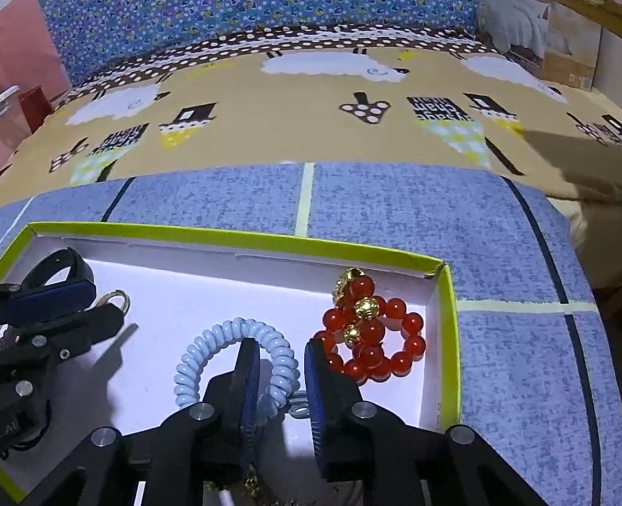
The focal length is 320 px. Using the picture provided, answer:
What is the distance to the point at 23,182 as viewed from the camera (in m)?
0.435

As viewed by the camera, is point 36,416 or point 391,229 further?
point 391,229

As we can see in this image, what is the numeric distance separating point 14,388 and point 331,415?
0.341 feet

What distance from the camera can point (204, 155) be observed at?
0.399 meters

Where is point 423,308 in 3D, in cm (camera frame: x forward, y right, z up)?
(14.2, 5.3, -2.5)

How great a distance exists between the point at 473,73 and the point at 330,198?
0.720 m

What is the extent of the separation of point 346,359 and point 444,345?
41mm

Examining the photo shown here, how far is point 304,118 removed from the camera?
1.489 ft

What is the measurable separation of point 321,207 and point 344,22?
1108mm

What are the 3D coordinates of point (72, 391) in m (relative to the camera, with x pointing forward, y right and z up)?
(0.123, -0.123, -0.072)

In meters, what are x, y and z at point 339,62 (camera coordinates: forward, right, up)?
(0.683, 0.077, 0.460)

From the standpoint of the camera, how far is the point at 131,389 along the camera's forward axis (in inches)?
4.96

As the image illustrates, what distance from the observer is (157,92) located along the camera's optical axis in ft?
2.119

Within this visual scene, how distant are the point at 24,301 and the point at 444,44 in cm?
118.6

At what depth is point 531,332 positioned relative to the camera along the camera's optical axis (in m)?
0.133

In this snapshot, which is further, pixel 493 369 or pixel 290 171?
pixel 290 171

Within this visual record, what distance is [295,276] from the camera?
0.506 feet

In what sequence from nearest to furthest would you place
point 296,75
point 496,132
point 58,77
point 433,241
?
1. point 433,241
2. point 496,132
3. point 296,75
4. point 58,77

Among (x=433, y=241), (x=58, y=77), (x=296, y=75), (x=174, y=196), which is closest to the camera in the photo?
(x=433, y=241)

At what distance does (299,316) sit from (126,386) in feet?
0.301

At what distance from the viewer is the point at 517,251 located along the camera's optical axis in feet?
0.550

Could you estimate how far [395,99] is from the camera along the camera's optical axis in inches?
19.45

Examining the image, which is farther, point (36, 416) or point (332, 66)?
point (332, 66)
